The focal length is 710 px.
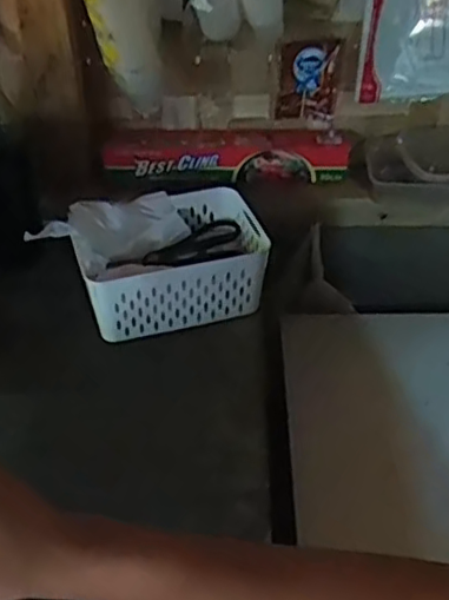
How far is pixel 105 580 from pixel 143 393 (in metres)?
0.34

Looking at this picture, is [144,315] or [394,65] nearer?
[144,315]

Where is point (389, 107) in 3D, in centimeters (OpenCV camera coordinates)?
(20.5, -23.9, 91.8)

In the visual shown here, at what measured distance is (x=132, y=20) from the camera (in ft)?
2.40

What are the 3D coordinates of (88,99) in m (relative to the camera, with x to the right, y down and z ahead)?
(-0.173, -0.253, 0.906)

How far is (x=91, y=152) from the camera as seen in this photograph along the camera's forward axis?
935 millimetres

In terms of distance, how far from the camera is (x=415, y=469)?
32.92 inches

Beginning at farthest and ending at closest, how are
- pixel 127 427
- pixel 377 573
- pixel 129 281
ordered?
pixel 129 281, pixel 127 427, pixel 377 573

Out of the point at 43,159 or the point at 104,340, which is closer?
the point at 104,340

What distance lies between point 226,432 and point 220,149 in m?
0.41

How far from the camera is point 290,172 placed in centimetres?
93.6

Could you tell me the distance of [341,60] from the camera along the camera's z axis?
90.2 centimetres

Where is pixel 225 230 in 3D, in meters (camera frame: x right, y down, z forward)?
(0.001, -0.084, 0.866)

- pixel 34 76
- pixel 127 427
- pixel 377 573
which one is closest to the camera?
pixel 377 573

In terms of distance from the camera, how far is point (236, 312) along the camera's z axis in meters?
0.81

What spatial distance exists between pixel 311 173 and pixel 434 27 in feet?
0.70

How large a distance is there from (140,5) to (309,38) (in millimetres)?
257

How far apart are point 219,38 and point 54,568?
0.61 m

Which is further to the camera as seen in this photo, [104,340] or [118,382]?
[104,340]

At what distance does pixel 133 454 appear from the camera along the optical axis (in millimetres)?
647

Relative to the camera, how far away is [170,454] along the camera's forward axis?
2.158 feet

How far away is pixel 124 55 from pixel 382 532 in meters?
0.59

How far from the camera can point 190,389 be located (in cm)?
70.0
